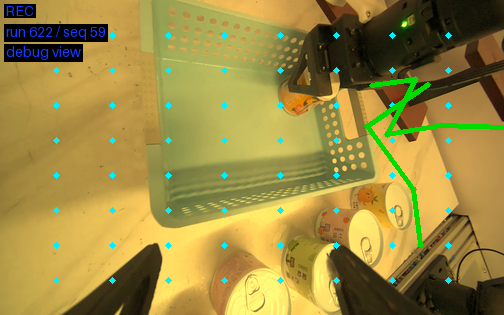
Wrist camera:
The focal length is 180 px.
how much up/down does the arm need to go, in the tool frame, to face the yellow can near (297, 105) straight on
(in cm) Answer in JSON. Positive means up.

{"up_cm": 2.4}

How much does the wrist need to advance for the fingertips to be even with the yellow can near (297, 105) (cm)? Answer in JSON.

{"estimate_cm": 23.3}

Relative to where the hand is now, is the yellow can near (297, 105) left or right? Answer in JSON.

{"estimate": "right"}

